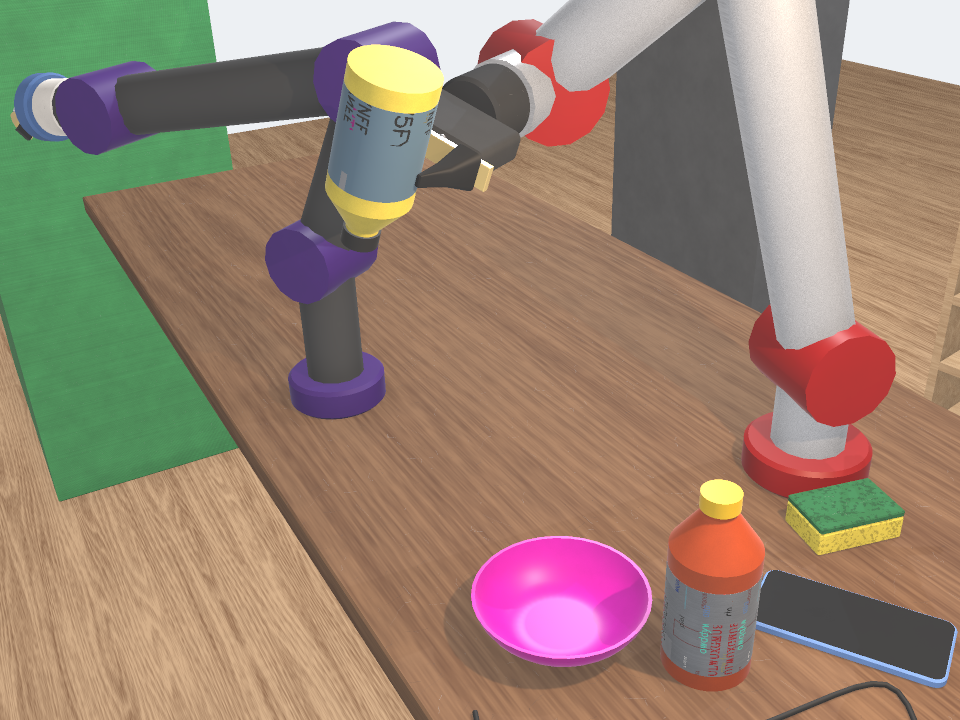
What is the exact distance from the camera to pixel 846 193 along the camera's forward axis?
397.7cm

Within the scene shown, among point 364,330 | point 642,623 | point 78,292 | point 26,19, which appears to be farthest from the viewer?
point 78,292

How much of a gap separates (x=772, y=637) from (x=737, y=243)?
52.97 inches

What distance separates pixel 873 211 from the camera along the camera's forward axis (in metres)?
3.793

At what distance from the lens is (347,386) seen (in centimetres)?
111.7

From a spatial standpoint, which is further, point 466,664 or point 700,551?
point 466,664

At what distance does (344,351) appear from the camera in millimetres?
1110

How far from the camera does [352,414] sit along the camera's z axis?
112.1 cm

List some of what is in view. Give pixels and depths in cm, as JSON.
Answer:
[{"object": "sponge", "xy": [844, 516], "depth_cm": 89.4}, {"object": "bottle", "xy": [712, 592], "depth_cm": 71.6}]

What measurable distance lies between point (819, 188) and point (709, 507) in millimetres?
294

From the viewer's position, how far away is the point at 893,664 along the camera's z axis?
768mm

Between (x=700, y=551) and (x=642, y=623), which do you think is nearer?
(x=700, y=551)

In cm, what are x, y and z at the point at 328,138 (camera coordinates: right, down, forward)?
(-14.7, -21.5, 97.8)

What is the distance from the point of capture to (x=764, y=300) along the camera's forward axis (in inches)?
81.31

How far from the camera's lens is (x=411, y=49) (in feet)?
3.059

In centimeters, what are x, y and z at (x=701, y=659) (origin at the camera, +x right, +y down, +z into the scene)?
(16.4, 22.2, 74.7)

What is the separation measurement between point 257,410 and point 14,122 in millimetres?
447

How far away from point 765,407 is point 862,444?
148 millimetres
